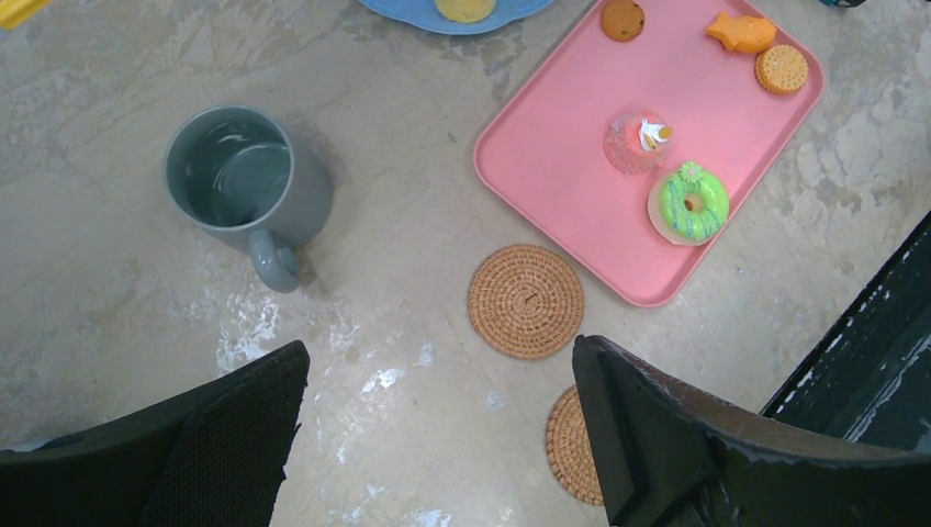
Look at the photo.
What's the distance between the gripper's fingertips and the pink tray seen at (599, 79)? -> About 37.5 centimeters
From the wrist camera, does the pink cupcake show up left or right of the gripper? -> Right
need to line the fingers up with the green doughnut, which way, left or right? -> Right
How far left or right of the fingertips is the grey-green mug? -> Left by 17.8 centimeters
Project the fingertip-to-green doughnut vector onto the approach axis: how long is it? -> About 23.6 centimeters
